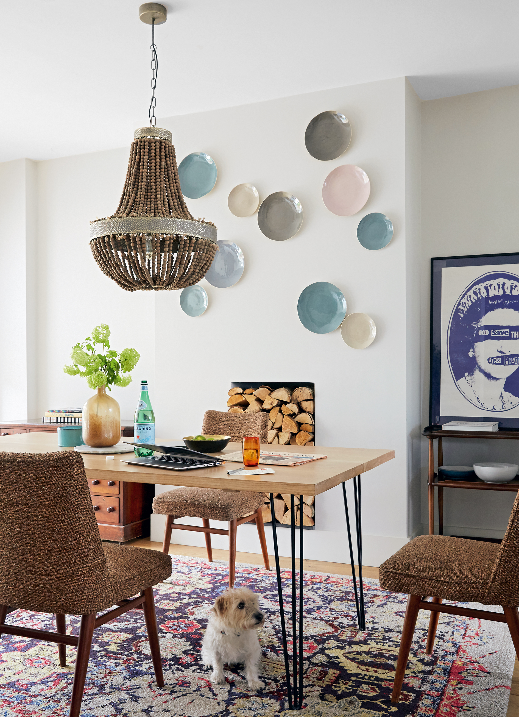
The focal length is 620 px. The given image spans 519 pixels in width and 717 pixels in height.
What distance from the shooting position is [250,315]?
3.76 m

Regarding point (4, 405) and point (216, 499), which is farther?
point (4, 405)

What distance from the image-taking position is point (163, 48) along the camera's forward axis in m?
3.07

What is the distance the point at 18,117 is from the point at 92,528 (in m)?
3.25

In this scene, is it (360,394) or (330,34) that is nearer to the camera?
(330,34)

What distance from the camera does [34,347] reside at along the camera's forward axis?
483 cm

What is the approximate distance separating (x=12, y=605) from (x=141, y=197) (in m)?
1.37

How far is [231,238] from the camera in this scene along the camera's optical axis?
3.81 meters

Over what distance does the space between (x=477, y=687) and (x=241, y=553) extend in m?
1.84

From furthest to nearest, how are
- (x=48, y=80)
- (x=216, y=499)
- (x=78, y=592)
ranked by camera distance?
(x=48, y=80) → (x=216, y=499) → (x=78, y=592)

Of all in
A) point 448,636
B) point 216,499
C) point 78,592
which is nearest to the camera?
point 78,592

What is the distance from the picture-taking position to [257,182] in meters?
3.74

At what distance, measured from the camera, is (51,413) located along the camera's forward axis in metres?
4.19

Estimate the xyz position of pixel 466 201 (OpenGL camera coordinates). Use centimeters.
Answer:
(124, 94, -372)

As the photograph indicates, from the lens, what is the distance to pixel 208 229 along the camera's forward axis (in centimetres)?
227

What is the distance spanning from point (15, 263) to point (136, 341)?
3.89 feet

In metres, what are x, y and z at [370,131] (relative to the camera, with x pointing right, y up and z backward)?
(0.62, 1.26, -3.47)

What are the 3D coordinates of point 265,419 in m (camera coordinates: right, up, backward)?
(0.03, -0.31, -3.12)

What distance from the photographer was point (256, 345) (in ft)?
12.3

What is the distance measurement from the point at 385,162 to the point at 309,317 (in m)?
0.94

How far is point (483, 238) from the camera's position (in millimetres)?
3684

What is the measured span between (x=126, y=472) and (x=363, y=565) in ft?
6.21
